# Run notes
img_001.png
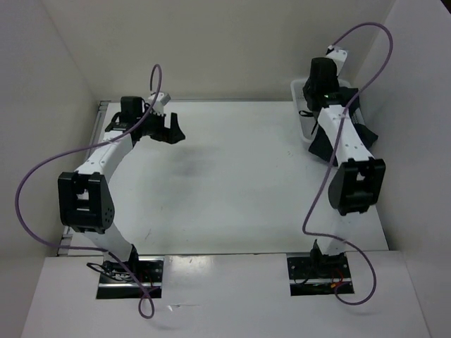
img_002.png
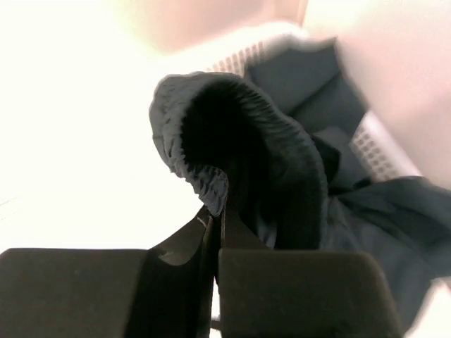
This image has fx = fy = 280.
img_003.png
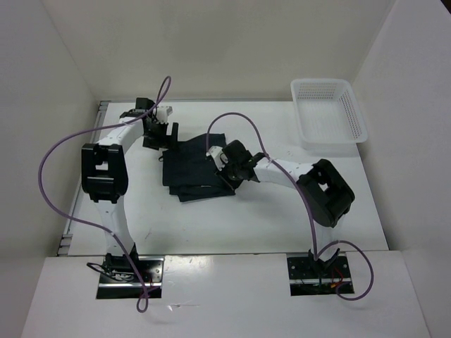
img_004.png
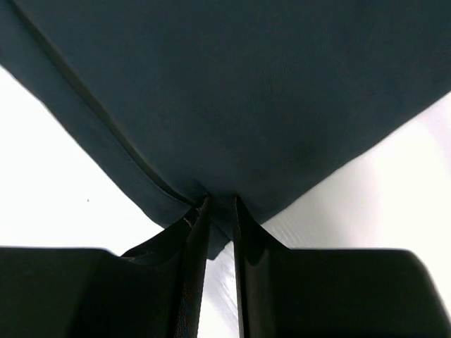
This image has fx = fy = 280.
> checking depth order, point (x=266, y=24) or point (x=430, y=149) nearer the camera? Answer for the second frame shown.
point (x=430, y=149)
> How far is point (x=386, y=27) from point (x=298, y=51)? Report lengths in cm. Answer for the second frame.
13 cm
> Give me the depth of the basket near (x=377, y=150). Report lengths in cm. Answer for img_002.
36 cm
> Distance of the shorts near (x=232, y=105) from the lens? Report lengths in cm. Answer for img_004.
14 cm
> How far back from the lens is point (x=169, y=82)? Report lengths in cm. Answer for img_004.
14 cm
